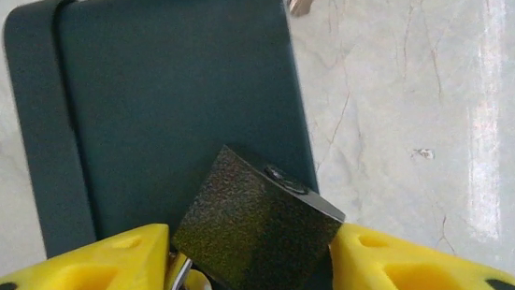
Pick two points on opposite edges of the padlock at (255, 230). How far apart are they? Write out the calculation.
True span ≈ 3.1 cm
Opposite edges: (199, 191), (313, 270)
Span in the image = √((313 − 199)² + (270 − 191)²) = 139 px
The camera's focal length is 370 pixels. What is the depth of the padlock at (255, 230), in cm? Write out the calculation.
Depth = focal length × true span / span in the image = 370 × 3.1 / 139 = 8.3 cm
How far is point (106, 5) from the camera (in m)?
0.098
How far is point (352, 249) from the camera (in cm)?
7.6
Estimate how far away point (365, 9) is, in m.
0.207
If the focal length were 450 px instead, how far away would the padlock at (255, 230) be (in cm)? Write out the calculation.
Depth = focal length × true span / span in the image = 450 × 3.1 / 139 = 10.0 cm
